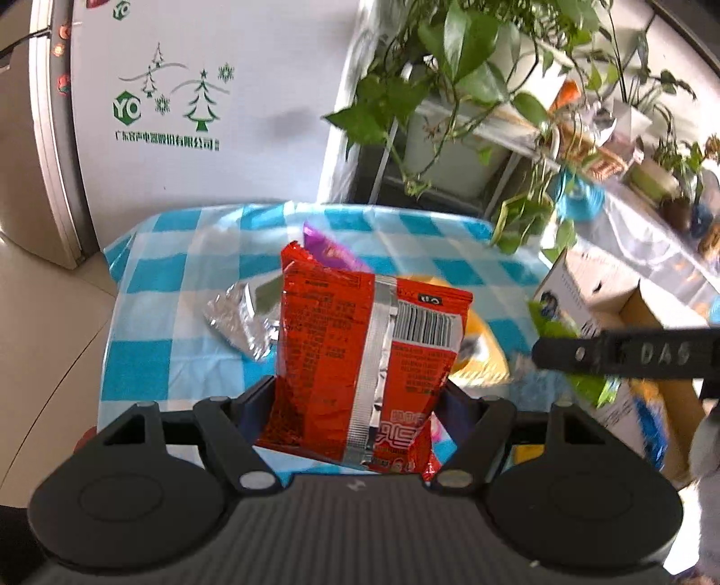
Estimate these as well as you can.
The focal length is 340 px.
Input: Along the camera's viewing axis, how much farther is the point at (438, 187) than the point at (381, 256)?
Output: 29.7 centimeters
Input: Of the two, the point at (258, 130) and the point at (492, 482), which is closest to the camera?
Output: the point at (492, 482)
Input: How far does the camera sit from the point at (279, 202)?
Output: 44.1 centimeters
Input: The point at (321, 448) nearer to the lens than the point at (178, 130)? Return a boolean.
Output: true
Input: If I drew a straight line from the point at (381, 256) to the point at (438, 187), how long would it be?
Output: 38.5 centimeters
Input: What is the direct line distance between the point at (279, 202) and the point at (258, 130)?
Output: 10.6 centimeters
